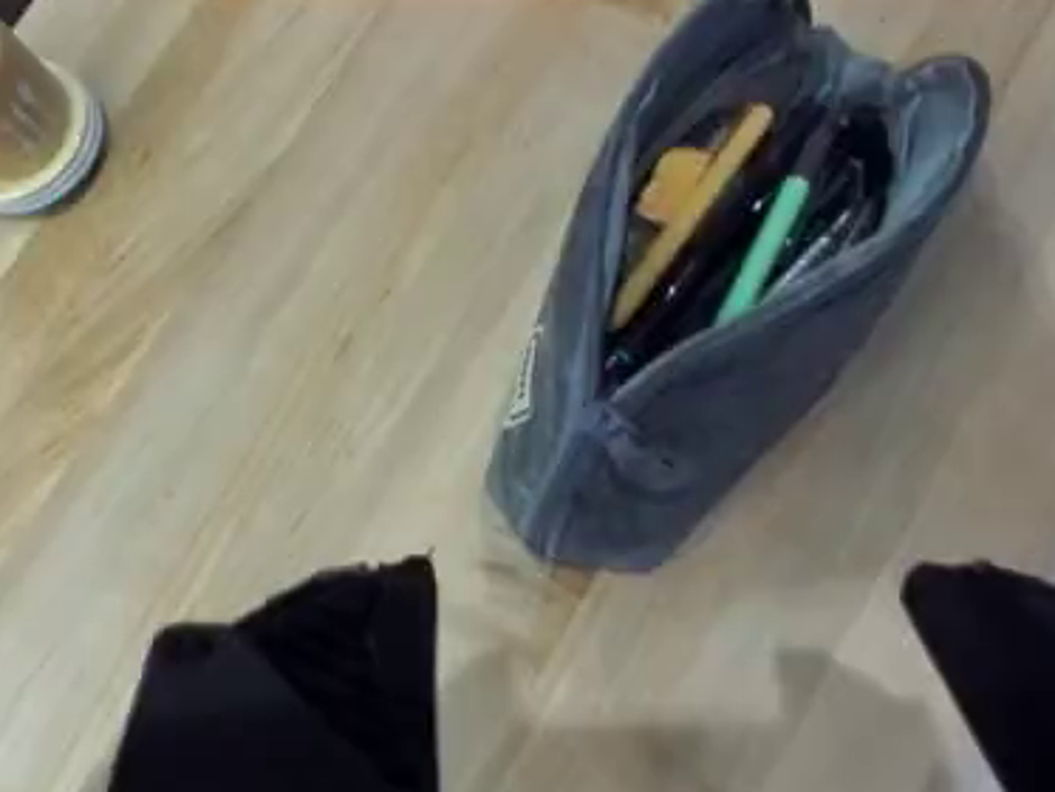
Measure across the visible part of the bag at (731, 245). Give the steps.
Real size ≈ 23.3 cm
Opposite edges: (549, 559), (848, 46)
Size in pixels = sqrt((848 - 549)^2 + (559 - 46)^2) = 594 px
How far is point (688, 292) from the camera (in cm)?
38.9
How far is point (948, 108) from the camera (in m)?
0.357
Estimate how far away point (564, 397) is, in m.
0.343
